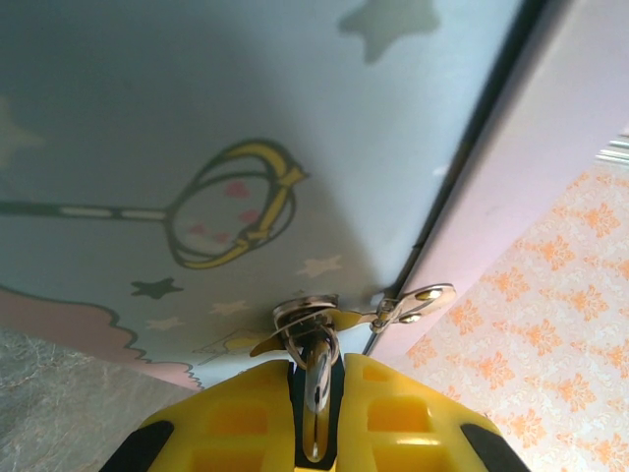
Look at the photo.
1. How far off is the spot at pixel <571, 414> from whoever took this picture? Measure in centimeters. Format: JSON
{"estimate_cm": 60}
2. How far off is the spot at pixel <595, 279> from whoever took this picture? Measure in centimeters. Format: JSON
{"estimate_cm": 63}
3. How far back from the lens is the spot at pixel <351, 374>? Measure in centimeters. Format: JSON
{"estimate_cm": 8}
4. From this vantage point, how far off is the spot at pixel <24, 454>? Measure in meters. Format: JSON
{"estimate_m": 0.14}
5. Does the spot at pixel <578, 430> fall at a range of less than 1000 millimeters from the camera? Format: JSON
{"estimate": true}
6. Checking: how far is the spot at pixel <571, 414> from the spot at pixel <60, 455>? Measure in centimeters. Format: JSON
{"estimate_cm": 70}
